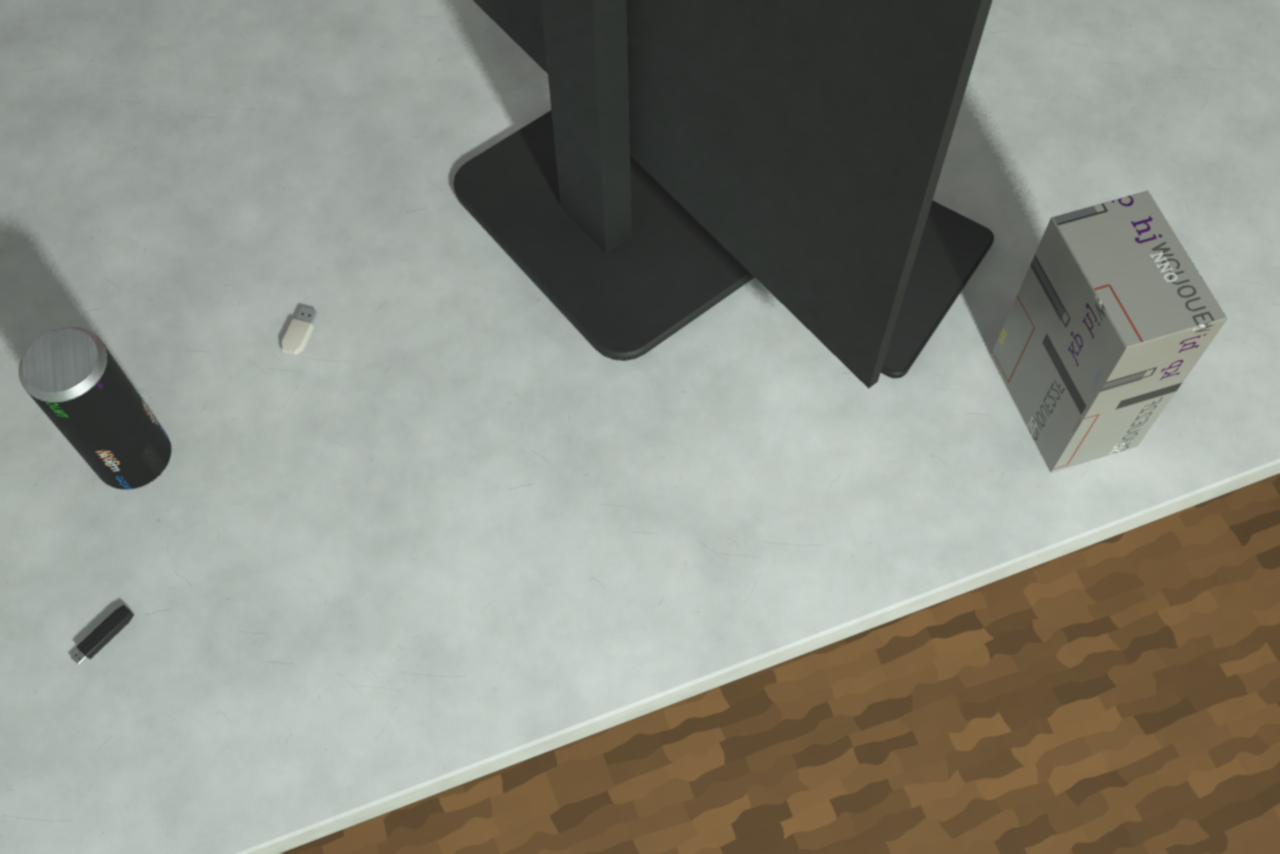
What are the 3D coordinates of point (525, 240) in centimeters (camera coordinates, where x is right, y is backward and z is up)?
(-8.6, -100.5, 14.0)

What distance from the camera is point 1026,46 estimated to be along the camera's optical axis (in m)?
1.104

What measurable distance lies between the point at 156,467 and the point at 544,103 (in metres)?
0.417

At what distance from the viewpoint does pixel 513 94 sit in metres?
1.085

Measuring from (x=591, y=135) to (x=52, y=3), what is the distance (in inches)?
21.66

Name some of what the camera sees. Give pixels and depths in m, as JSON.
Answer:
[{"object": "plug", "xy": [102, 634], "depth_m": 0.866}, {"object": "USB stick", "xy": [299, 331], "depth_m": 0.973}]

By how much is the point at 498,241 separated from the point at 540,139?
9.9 cm

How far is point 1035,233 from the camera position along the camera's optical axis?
40.03 inches

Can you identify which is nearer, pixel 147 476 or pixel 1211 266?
pixel 147 476

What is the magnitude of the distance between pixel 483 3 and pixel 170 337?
0.335 meters

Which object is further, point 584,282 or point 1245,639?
point 1245,639

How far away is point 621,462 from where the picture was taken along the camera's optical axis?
3.050ft

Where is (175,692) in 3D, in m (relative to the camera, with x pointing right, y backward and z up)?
(-0.296, -0.856, -0.169)

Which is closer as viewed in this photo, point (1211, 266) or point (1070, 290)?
point (1070, 290)

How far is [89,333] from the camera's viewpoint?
826 mm

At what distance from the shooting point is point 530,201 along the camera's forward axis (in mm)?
1022

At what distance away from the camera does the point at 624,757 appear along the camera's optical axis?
5.546 ft

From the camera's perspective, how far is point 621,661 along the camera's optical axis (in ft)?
2.832
